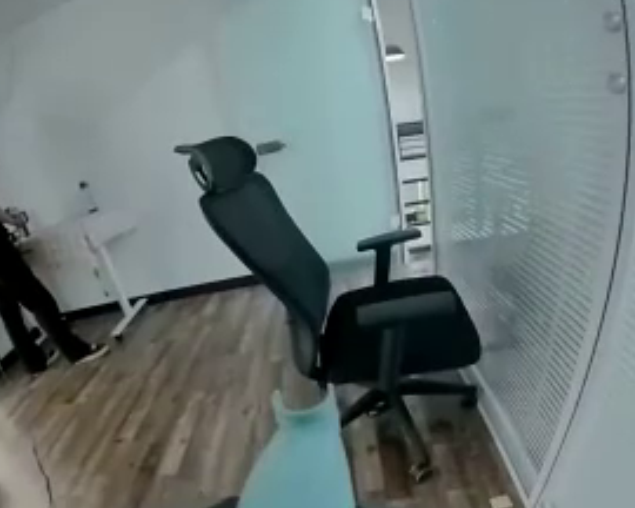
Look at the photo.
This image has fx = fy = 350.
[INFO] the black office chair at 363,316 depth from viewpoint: 0.88 m
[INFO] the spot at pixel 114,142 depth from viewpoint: 2.53 m
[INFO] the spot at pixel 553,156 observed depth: 0.73 m
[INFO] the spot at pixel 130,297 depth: 2.95 m
